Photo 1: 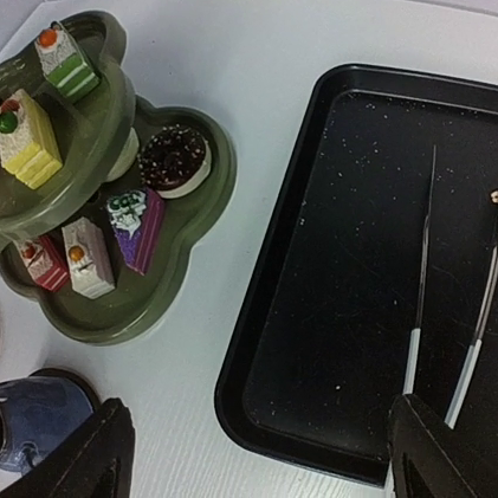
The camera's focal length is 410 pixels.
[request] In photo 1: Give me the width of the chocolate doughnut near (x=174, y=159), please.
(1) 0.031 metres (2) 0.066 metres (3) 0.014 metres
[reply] (2) 0.066 metres
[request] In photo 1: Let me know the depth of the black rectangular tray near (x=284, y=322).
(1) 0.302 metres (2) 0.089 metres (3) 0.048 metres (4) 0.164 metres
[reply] (1) 0.302 metres
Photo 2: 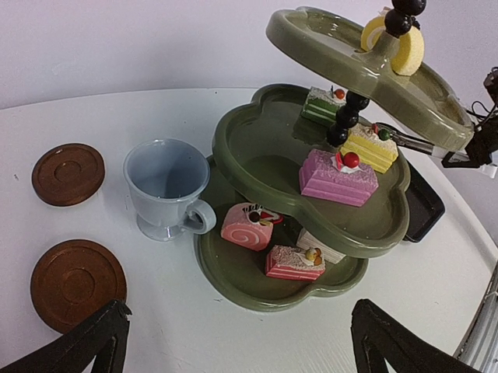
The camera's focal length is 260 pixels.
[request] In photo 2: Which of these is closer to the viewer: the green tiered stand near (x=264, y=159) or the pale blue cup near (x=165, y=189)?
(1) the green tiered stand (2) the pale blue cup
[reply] (1) the green tiered stand
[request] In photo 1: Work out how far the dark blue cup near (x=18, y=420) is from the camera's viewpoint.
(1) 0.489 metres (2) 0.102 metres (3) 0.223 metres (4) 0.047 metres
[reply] (3) 0.223 metres
